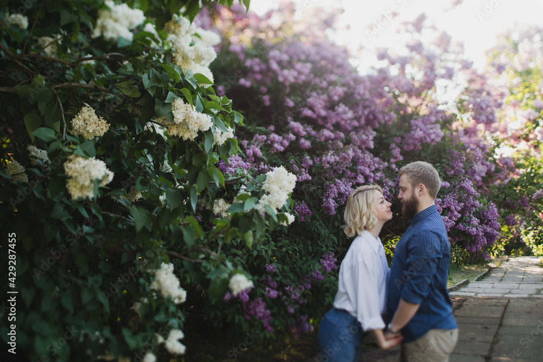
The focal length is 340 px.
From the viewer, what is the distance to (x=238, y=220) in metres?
1.76

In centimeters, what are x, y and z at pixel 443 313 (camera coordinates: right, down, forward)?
(86, 66, 171)

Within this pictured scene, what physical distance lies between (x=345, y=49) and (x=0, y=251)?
199 inches

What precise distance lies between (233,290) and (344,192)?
1.89m

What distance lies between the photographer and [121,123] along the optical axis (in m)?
2.38

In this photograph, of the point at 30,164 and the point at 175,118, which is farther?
the point at 30,164

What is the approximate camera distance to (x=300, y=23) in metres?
7.16

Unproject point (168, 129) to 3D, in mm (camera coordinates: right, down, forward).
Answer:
(-577, -289, 1915)

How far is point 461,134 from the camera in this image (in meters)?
4.46

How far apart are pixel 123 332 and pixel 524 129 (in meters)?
6.05

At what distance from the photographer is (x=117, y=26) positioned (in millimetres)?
1847

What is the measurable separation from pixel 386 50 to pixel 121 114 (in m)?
4.16

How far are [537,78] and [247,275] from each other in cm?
688

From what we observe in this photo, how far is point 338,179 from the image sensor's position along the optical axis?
10.9 ft

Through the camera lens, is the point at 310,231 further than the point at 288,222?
Yes

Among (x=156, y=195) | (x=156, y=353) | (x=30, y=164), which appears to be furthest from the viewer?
(x=30, y=164)

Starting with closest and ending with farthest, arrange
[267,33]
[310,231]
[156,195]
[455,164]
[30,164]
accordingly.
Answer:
[156,195] → [30,164] → [310,231] → [455,164] → [267,33]

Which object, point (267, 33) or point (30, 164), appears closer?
point (30, 164)

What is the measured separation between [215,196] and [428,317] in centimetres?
138

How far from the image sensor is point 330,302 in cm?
263

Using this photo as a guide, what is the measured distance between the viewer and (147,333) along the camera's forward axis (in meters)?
1.60

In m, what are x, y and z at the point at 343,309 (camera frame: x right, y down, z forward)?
(0.37, 0.66, 1.75)

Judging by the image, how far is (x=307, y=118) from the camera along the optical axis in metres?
4.38
